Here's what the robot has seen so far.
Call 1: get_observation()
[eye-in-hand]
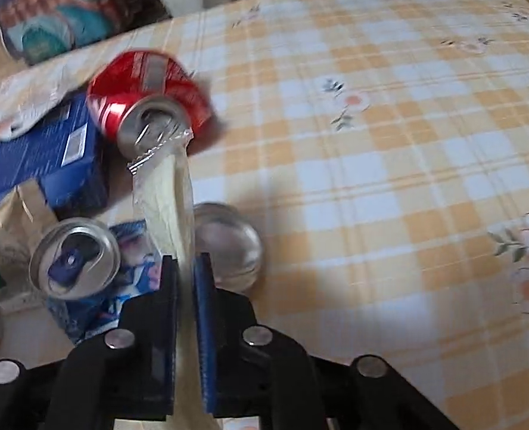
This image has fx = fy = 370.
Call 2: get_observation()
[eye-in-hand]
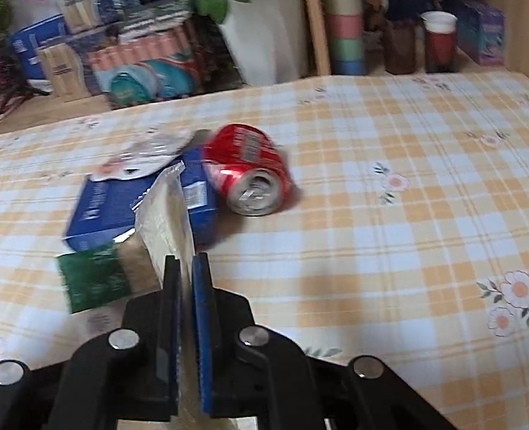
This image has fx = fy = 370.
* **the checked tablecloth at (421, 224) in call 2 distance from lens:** 32.7 cm
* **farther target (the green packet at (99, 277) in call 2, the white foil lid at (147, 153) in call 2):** the white foil lid
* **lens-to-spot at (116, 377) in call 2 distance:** 6.8 cm
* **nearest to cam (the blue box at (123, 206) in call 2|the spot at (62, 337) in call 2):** the spot at (62, 337) in call 2
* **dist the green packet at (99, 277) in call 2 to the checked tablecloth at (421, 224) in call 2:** 29.3 cm
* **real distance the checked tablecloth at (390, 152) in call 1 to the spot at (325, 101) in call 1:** 7.4 cm
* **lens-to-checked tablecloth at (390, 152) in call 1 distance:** 23.2 cm
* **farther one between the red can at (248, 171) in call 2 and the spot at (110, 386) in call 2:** the red can at (248, 171) in call 2
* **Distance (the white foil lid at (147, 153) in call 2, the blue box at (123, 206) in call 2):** 9.8 cm
